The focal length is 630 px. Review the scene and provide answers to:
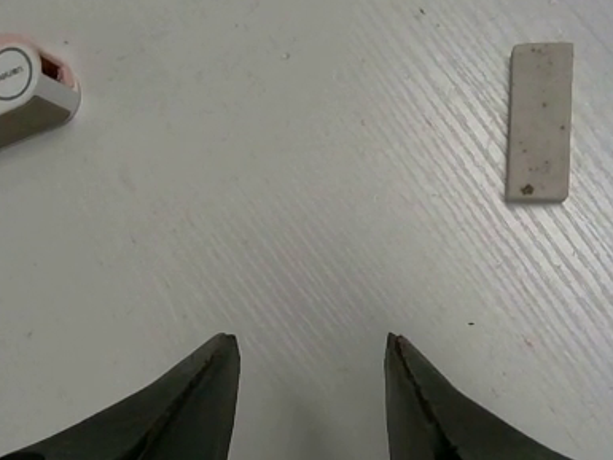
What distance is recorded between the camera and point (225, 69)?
25.7 cm

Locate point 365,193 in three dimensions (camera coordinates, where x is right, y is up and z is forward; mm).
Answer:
(22, 14, 238)

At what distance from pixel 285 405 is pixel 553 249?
11.5 centimetres

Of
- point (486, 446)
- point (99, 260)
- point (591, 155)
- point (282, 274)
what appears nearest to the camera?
point (486, 446)

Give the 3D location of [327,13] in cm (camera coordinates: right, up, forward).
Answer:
(0.8, 8.3, 24.8)

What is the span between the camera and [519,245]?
0.222 m

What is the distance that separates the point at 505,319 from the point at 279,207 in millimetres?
95

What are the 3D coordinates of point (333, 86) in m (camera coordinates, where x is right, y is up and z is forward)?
(0.011, 0.055, 0.245)

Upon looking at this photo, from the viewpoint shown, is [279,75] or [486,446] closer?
[486,446]

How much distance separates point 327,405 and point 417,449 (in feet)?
0.482

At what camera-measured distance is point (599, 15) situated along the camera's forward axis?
223 mm

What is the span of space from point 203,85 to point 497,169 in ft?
0.397

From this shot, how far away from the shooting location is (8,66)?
25.1cm

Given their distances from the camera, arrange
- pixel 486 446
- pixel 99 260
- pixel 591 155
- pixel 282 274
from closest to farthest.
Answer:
pixel 486 446 < pixel 591 155 < pixel 282 274 < pixel 99 260

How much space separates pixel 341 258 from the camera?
237mm

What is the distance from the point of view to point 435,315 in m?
0.227

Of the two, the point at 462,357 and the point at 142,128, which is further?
the point at 142,128

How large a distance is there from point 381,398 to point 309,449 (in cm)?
3.4

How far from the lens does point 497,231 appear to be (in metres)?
0.224

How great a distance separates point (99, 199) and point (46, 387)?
83mm

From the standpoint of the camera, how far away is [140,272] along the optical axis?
25.7 cm

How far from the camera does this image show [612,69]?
0.220 metres

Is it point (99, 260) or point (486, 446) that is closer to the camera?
point (486, 446)
